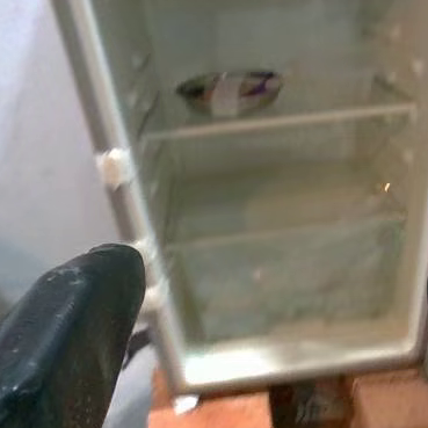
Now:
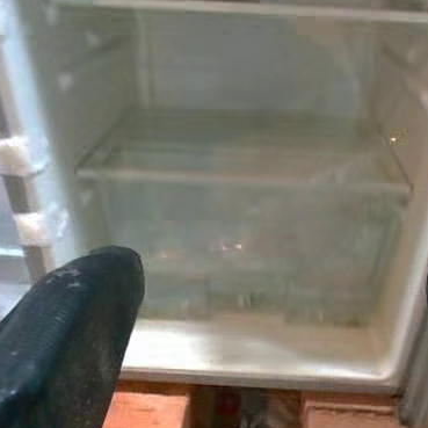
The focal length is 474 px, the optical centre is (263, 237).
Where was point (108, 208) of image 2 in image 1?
[188, 268]
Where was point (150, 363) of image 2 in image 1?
[234, 375]
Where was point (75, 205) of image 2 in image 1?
[169, 273]
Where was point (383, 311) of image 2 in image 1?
[396, 303]
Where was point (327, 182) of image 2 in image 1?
[346, 222]
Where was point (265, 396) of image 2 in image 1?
[309, 381]
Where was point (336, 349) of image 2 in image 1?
[369, 337]
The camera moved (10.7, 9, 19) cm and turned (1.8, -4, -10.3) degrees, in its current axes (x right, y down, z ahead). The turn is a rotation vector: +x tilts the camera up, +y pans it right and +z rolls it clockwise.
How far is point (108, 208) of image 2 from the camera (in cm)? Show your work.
In image 1: (188, 268)
Lens distortion: small
Without the rotation = (188, 268) rotated by (-1.8, 4, 10.3) degrees = (216, 272)
Shift in x = 216 - 108 = 108 px
Pixels from centre = 216 - 263 = -47 px
Depth = (focal length * move right - pixels from centre * move ahead) / shift = (474 * 10.7 - (-47) * 19) / 108 = (5071.8 - (-893)) / 108 = 5964.8 / 108 = 55.2 cm
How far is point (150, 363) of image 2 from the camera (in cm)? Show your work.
In image 1: (234, 375)
Lens distortion: small
Without the rotation = (234, 375) rotated by (-1.8, 4, 10.3) degrees = (241, 386)
Shift in x = 241 - 150 = 91 px
Pixels from centre = 241 - 263 = -22 px
Depth = (focal length * move right - pixels from centre * move ahead) / shift = (474 * 10.7 - (-22) * 19) / 91 = (5071.8 - (-418)) / 91 = 5489.8 / 91 = 60.3 cm
